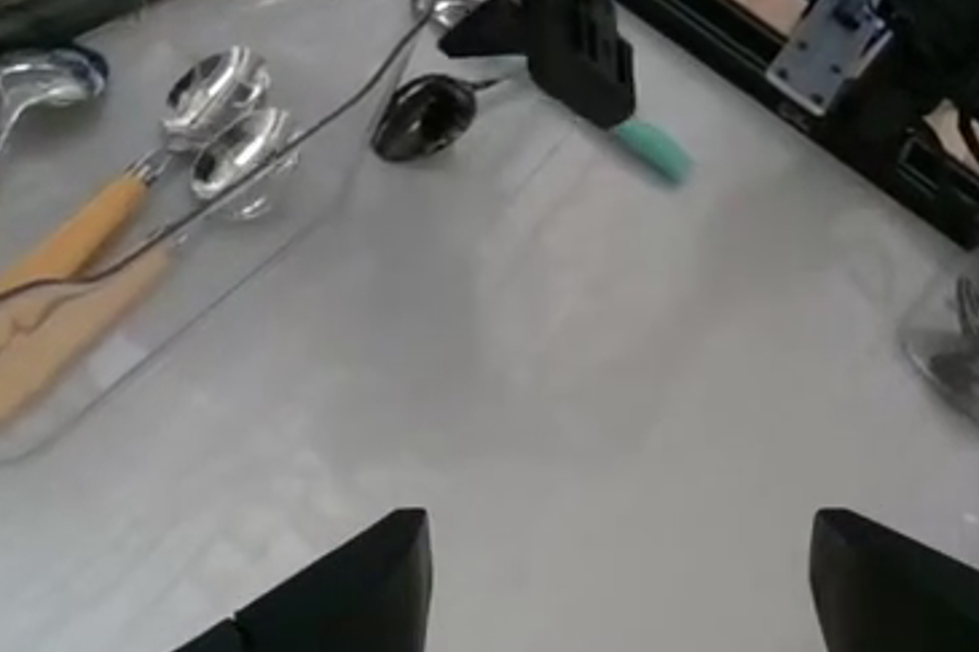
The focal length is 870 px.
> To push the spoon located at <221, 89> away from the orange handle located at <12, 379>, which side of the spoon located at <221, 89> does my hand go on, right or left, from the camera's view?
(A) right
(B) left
B
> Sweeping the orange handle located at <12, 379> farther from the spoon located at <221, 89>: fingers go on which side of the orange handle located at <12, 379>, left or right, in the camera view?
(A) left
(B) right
B
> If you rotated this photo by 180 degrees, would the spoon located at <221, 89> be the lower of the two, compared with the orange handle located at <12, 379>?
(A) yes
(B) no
A
